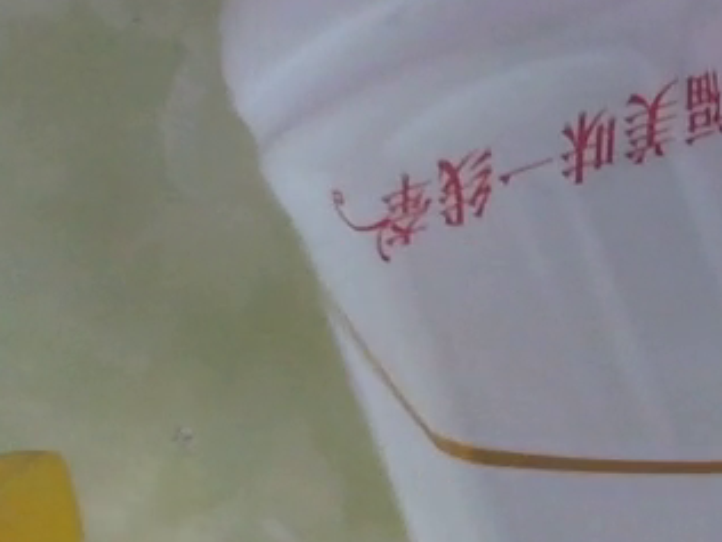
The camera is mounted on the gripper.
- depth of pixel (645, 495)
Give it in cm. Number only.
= 8.6
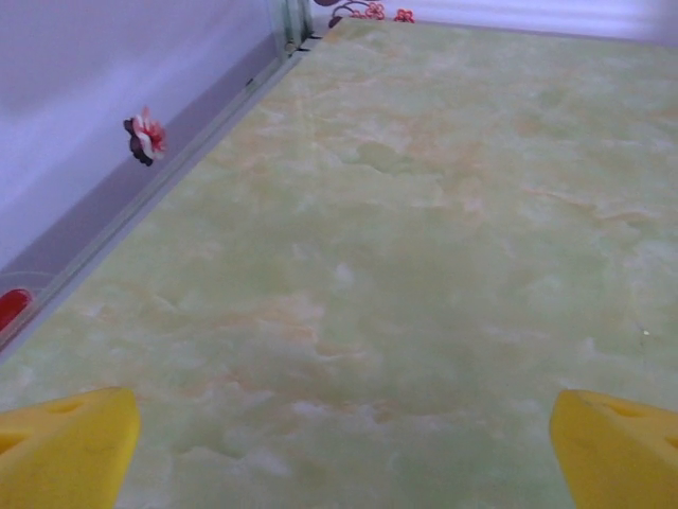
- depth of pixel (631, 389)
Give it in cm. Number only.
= 16.6
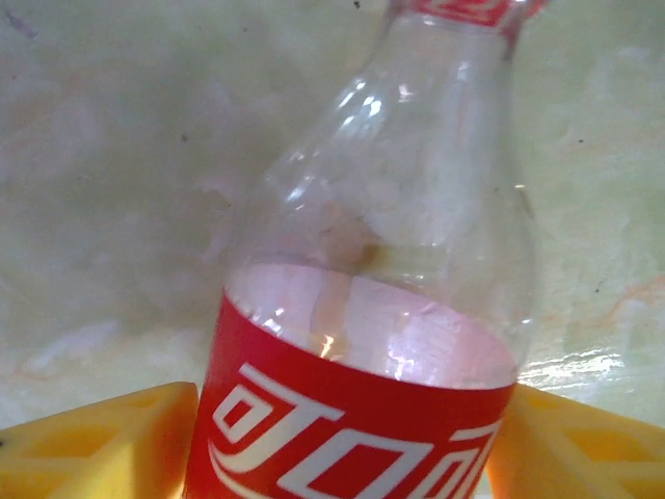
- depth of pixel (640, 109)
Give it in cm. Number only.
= 11.2
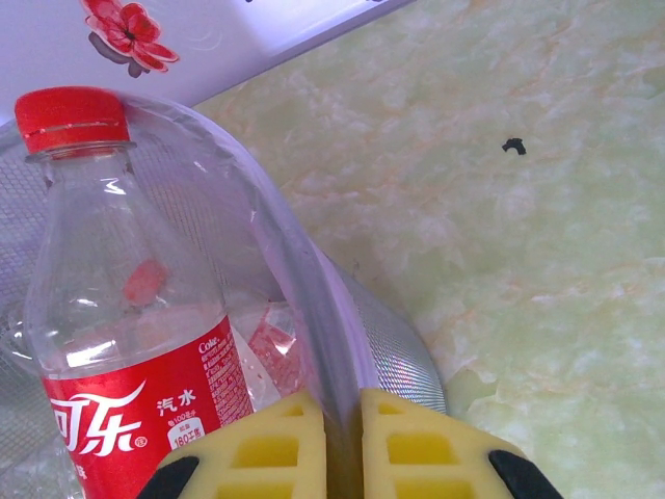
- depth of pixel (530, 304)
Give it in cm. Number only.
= 32.8
